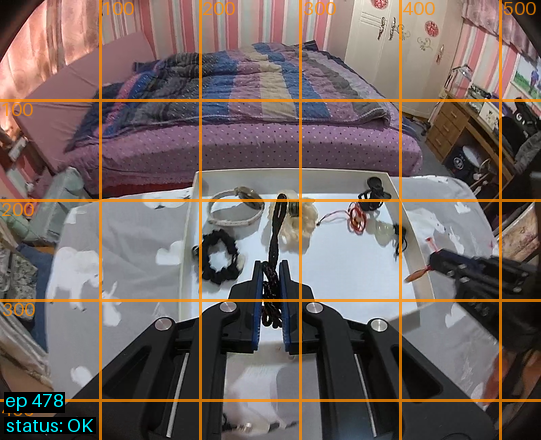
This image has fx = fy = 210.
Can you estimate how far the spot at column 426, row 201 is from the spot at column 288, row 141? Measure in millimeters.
Looks like 655 millimetres.
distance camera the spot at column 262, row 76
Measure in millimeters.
Maybe 1128 millimetres.
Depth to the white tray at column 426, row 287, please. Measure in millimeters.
It's roughly 224 millimetres from the lens.
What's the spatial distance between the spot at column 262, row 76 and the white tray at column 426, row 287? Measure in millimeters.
approx 1370 millimetres
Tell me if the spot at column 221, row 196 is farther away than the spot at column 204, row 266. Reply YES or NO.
YES
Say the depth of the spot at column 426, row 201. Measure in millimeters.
342 millimetres from the camera.
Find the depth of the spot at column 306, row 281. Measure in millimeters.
The depth is 253 millimetres.
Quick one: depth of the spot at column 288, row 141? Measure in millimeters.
Looks like 875 millimetres.
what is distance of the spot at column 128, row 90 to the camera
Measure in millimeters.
The spot at column 128, row 90 sits about 945 millimetres away.
